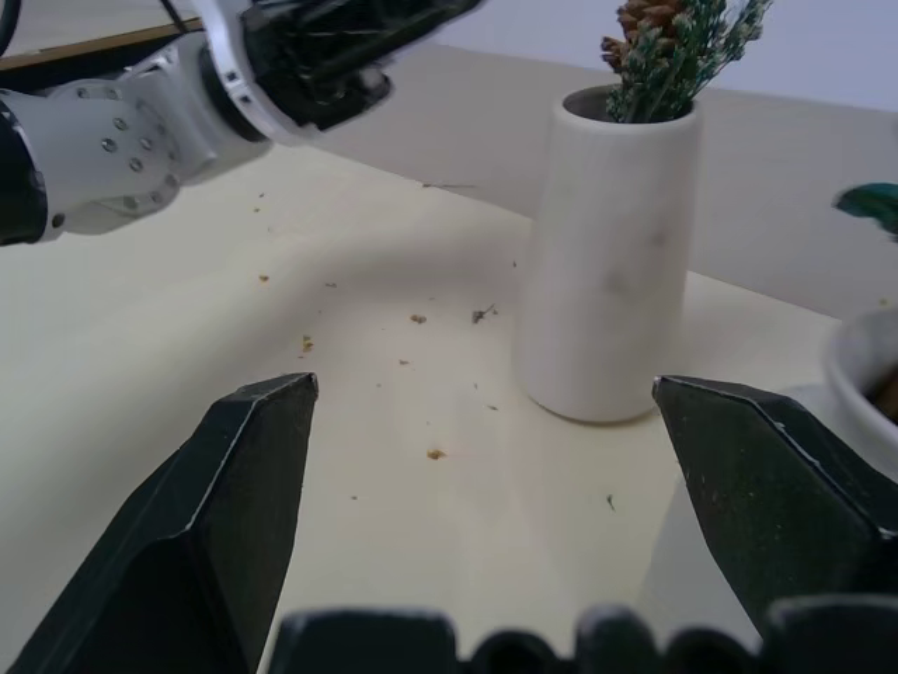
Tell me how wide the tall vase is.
Around 2.6 in across.

